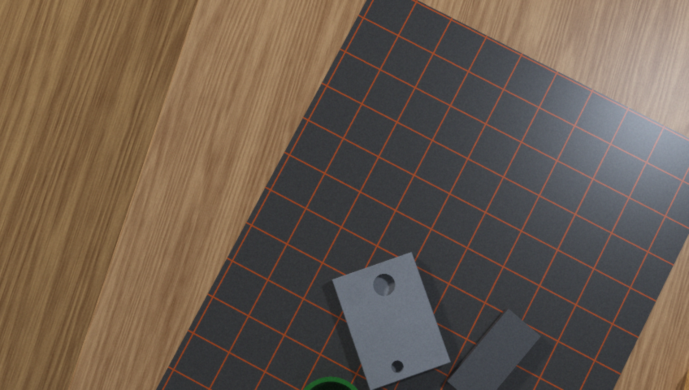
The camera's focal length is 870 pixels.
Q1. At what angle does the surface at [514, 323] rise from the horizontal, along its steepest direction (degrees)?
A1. 0

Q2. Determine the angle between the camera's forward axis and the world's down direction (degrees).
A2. 6

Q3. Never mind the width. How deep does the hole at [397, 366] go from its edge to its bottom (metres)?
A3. 0.009

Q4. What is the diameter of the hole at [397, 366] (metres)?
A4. 0.010

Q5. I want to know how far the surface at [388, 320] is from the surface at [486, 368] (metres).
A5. 0.084

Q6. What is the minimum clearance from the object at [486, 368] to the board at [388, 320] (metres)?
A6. 0.008

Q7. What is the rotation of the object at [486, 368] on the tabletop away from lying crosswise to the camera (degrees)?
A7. 49

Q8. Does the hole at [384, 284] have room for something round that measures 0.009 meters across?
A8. yep

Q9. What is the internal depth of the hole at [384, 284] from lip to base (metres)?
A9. 0.007

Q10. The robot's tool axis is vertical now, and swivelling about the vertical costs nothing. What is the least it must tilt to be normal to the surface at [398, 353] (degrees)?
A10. 0

